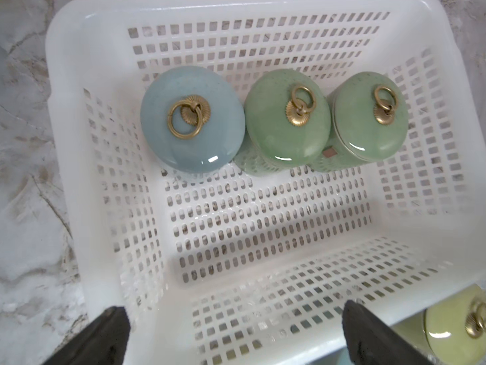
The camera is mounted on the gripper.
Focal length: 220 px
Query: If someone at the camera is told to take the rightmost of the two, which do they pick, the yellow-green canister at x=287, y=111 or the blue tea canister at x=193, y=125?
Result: the yellow-green canister
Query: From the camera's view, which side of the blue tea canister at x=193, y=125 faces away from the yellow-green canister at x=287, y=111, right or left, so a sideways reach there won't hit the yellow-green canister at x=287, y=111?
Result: left
